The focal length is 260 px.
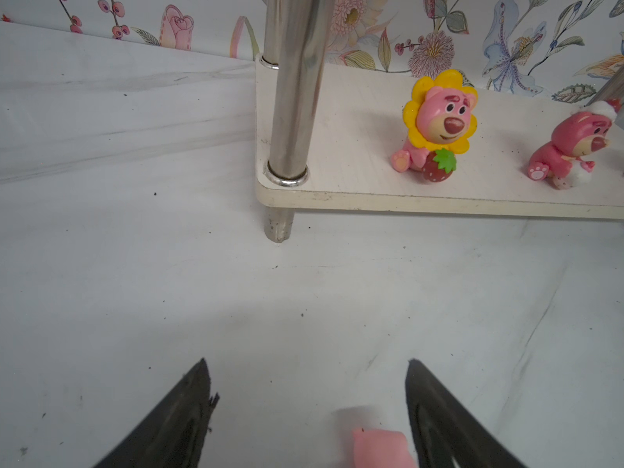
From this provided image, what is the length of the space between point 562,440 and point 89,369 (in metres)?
0.300

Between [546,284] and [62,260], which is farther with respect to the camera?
[546,284]

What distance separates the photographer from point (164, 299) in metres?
0.179

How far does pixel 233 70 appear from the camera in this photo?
37.9 centimetres

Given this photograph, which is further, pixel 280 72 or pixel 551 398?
pixel 551 398

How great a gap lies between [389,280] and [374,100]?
17.0 cm

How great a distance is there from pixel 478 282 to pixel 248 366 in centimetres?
21.1

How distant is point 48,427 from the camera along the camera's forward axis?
0.437ft

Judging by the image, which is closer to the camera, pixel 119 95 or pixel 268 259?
pixel 268 259

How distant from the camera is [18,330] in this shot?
15.2cm

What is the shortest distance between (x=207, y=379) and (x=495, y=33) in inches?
26.67

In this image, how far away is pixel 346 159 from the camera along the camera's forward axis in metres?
0.200

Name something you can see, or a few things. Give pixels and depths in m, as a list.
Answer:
- pig [380,447]: 0.136 m
- yellow-maned toy [438,121]: 0.172 m

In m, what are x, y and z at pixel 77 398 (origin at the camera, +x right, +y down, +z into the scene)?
(-0.126, 0.083, 0.142)

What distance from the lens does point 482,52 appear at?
0.508m

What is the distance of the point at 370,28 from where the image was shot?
445mm

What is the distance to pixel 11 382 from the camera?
0.139m

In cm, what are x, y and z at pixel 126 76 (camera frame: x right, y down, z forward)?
(-23.1, -18.3, 31.8)
